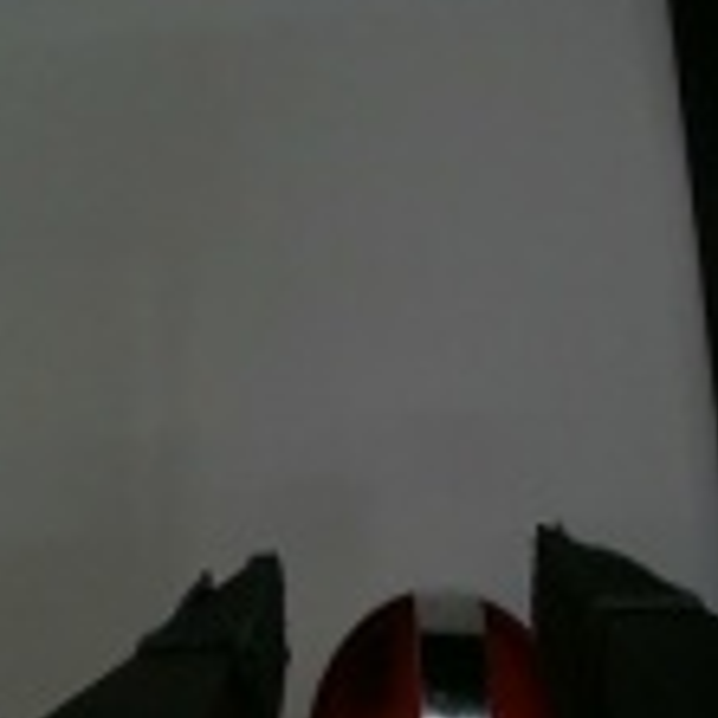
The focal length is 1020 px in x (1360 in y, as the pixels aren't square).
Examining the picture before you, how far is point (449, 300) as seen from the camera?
9.08 inches

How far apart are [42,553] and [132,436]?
28mm

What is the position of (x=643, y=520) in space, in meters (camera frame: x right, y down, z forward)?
(0.061, 0.026, 0.218)

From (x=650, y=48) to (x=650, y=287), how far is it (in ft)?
0.14

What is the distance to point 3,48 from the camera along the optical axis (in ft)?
0.81

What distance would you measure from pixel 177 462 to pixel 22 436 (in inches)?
1.43

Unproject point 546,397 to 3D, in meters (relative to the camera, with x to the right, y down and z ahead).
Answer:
(0.041, 0.007, 0.225)

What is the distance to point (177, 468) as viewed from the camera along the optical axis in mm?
227

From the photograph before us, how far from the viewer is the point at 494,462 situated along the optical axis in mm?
223

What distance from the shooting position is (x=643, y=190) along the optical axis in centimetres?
23.4

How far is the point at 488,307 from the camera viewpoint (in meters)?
0.23

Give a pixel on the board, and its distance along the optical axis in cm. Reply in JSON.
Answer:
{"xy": [48, 229], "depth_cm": 23.9}

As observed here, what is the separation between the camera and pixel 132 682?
0.10 m

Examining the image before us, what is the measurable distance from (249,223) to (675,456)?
0.340 ft

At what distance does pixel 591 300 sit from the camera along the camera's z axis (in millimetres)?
229
